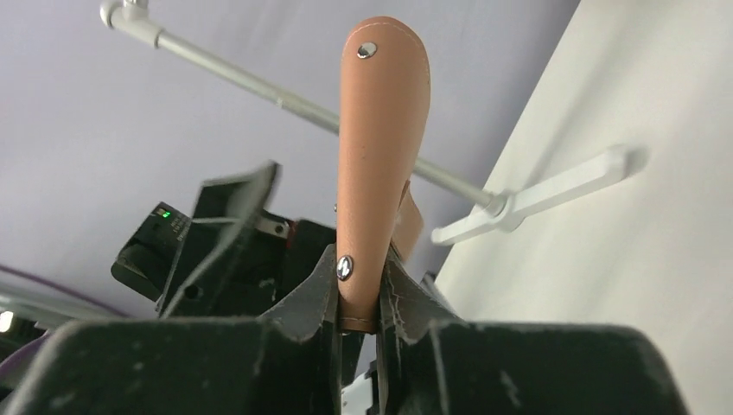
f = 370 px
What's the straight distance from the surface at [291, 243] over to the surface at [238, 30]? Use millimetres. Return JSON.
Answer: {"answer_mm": 458}
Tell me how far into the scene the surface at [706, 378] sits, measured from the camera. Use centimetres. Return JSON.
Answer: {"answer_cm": 26.5}
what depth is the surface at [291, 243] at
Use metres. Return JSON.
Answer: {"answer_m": 0.244}
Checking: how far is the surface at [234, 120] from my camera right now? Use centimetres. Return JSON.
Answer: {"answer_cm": 60.2}
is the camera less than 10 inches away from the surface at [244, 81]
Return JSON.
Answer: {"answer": false}
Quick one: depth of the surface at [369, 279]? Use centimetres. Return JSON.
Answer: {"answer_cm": 10.7}
